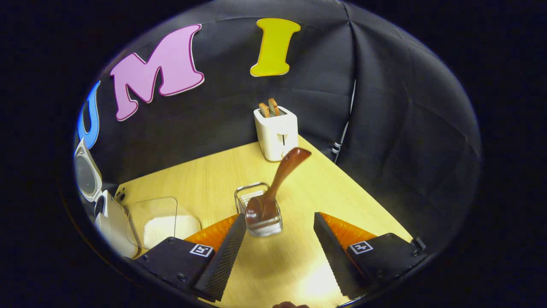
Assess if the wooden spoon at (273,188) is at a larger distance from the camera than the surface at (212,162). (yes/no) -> no
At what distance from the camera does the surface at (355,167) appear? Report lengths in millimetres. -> Somewhere near 580 mm.
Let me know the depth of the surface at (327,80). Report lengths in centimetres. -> It's about 45 cm away.
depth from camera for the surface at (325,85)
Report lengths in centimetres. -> Roughly 46 cm.
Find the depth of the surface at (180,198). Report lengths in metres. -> About 0.37 m.
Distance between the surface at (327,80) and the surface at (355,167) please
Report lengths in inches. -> About 18 in, straight-line.
